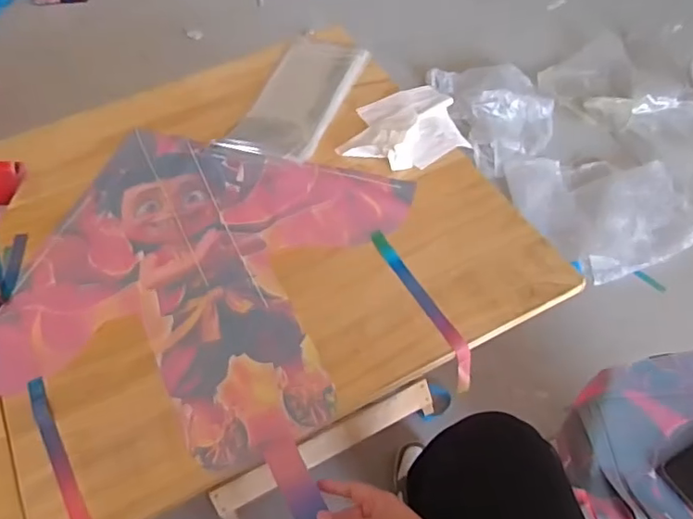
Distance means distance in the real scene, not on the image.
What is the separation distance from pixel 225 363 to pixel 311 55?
630mm

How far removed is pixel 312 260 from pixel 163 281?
22.0 centimetres

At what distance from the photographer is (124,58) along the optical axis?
6.559 feet

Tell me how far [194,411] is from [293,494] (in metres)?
0.186

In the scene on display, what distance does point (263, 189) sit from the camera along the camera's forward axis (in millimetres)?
916

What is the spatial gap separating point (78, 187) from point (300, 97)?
1.341 feet

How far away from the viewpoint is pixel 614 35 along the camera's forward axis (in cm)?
174.9

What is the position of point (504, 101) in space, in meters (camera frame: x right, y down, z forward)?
(0.468, -0.458, 1.684)

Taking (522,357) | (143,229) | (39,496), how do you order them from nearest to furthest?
(39,496)
(143,229)
(522,357)

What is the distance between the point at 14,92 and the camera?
1896 millimetres

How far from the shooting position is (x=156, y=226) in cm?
87.3

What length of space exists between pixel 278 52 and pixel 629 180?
0.982 meters

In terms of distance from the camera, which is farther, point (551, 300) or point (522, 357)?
point (522, 357)

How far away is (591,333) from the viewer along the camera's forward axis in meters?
1.356

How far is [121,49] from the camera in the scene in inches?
79.66

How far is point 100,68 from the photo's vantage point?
1969 mm

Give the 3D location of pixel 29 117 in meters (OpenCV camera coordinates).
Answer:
(-1.026, -0.451, 1.859)

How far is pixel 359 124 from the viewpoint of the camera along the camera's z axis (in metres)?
1.040

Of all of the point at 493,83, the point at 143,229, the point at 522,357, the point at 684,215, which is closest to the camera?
the point at 143,229

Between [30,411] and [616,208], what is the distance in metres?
1.403

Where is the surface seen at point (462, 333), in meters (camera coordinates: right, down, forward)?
(0.156, 0.101, 0.734)

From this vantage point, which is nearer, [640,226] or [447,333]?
[447,333]

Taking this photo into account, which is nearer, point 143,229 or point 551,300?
point 551,300
